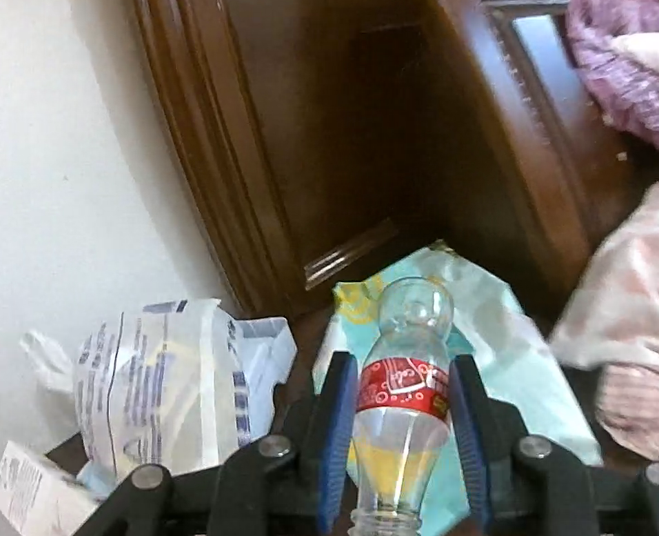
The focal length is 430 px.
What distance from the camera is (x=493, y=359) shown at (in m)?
0.213

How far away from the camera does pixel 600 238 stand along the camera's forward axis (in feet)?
0.977

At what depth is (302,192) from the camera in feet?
1.144

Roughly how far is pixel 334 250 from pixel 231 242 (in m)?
0.107

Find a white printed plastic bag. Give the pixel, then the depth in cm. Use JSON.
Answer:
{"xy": [161, 393], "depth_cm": 22.5}

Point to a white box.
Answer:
[37, 497]

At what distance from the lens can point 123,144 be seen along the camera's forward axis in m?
0.286

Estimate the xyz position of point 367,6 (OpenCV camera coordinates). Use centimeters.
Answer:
(2.4, -22.1, 30.9)

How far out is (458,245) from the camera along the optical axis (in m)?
0.346

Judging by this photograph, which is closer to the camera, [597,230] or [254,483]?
[254,483]

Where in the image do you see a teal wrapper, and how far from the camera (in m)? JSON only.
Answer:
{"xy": [506, 338], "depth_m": 0.220}

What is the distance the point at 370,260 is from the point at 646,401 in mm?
276

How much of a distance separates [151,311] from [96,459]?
10.6 cm

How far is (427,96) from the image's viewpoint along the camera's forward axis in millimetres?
293

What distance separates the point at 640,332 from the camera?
0.666 ft

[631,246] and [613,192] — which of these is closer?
[631,246]

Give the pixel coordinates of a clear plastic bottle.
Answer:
(396, 448)

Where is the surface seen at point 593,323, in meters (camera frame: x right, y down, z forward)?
(0.159, 0.036, 0.220)

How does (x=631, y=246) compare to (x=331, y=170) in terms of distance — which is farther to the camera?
(x=331, y=170)

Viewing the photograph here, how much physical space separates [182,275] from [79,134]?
0.145 meters

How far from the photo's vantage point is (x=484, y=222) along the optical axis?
0.310m

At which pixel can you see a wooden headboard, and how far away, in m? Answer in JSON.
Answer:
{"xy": [347, 27], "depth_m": 0.310}
